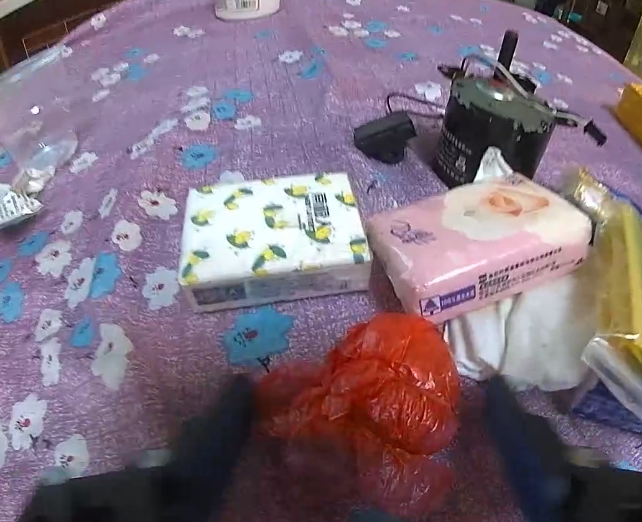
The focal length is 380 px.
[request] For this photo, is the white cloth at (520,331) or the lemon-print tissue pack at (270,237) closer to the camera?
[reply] white cloth
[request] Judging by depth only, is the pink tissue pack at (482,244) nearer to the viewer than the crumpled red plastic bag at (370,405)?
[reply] no
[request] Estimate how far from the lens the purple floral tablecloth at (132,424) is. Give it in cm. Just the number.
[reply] 12.0
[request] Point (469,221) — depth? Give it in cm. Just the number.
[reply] 13.2
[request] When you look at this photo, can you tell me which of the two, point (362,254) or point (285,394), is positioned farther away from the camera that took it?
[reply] point (362,254)
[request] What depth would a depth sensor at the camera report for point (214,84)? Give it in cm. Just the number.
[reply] 28.2
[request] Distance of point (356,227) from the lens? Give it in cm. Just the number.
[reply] 14.8
